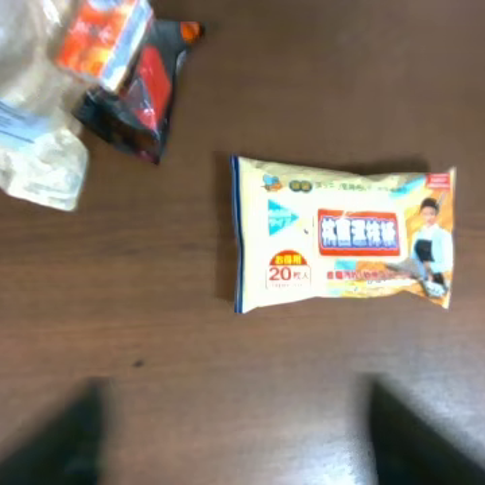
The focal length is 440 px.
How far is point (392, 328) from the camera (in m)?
0.429
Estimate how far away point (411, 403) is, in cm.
42.7
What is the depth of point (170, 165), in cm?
39.0
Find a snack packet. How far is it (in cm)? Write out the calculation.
Pixel: (346, 233)
Endpoints: (343, 173), (343, 297)
Apparent size = 297 - 173 = 124 px
True size: about 11.2 cm
Distance from the camera = focal length * true size / apparent size = 440 * 11.2 / 124 = 39.7 cm
